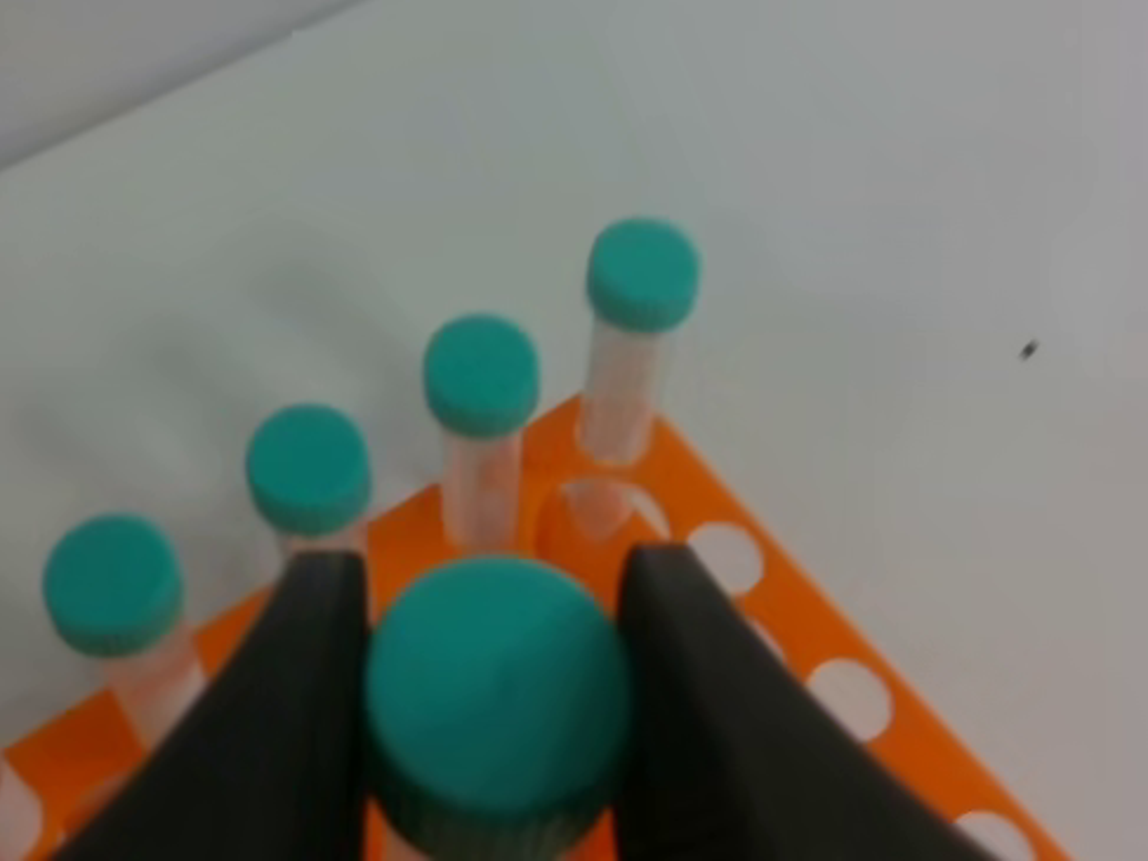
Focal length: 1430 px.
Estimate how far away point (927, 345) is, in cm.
41.5
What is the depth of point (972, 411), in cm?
40.0
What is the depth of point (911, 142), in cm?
46.9
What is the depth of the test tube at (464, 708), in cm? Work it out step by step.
True size ≈ 1.9 cm
Edge pixels: (366, 708), (630, 708)
Size in pixels = 630 - 366 = 264 px
Depth = focal length · true size / size in pixels = 1430 · 1.9 / 264 = 10.3 cm
